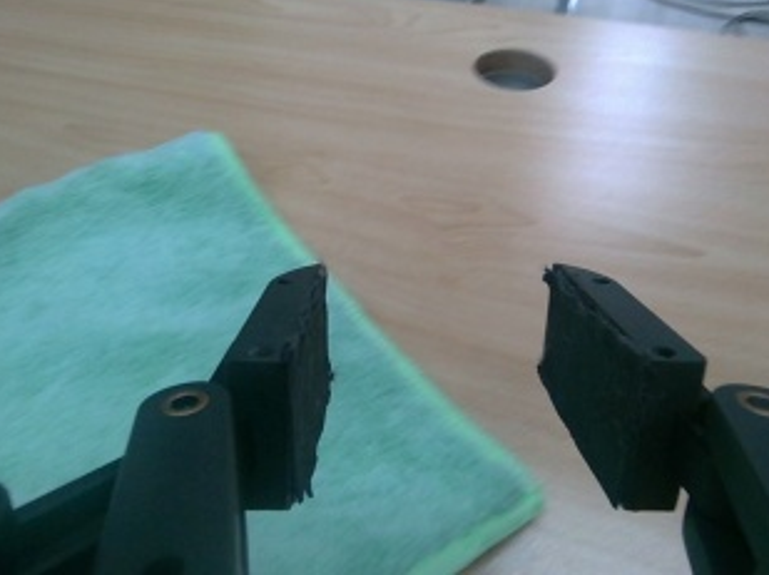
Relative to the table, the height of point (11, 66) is 0.0cm.
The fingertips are 8.2cm off the table.
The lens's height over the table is 17.2cm.
